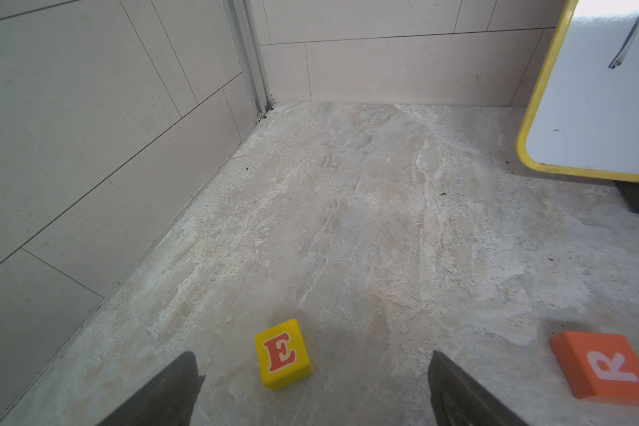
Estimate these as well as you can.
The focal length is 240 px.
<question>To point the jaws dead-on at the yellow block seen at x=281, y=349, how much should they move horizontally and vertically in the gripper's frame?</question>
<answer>left 1.9 cm; down 4.1 cm</answer>
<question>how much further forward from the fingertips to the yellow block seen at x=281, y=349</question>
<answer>3.4 cm</answer>
